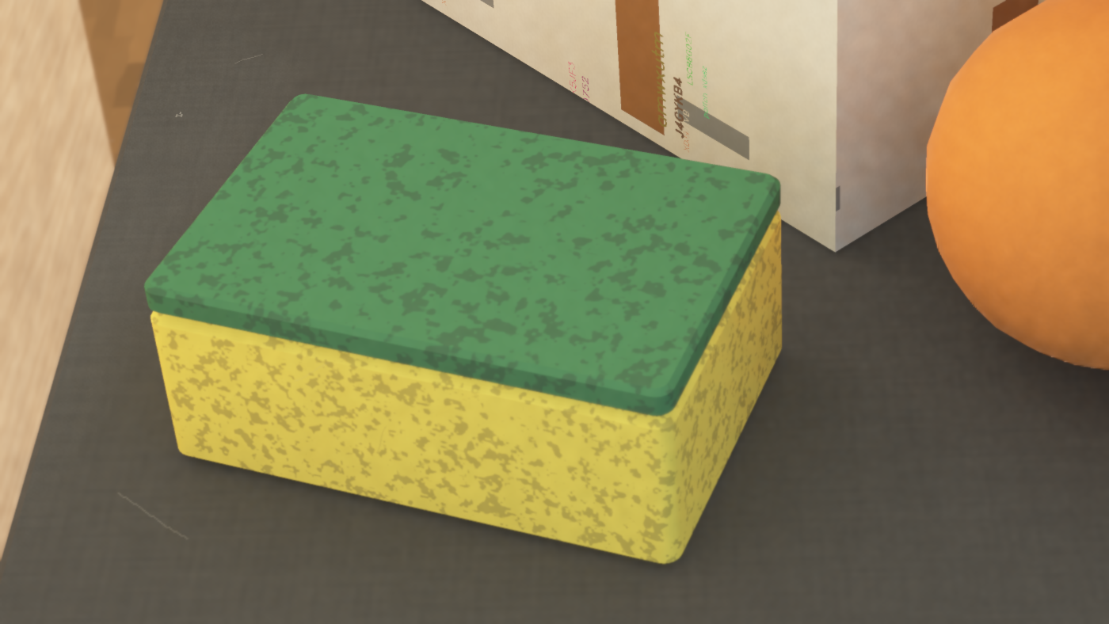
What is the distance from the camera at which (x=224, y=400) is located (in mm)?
441

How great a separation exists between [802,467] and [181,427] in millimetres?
111

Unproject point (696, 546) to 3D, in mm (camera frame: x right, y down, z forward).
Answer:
(24, 40, 431)

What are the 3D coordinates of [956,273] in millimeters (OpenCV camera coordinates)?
(72, -7, 449)

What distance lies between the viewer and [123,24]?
6.924 ft

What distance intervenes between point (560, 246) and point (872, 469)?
6.8 cm

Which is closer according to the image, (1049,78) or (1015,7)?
(1049,78)

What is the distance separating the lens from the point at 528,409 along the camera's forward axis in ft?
1.359

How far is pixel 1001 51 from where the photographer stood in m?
0.438

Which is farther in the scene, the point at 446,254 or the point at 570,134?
the point at 570,134

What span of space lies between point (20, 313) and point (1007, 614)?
123.8 cm

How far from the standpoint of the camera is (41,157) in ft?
5.377

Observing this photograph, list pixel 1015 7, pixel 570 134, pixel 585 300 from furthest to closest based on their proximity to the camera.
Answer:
pixel 570 134, pixel 1015 7, pixel 585 300

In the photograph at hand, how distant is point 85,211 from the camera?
1748 millimetres

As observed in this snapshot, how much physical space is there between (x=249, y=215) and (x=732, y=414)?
92 millimetres

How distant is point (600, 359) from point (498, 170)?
5.7 cm

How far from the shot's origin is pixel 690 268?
0.426m

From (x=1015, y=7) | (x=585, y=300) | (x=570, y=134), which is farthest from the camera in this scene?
(x=570, y=134)

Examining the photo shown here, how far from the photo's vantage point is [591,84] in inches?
20.95

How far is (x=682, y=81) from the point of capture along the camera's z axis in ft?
1.657

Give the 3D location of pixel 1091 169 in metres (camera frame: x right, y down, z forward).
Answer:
(0.089, -0.024, 0.418)

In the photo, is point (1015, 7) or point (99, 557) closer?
point (99, 557)

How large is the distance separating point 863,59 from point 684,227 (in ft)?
0.191
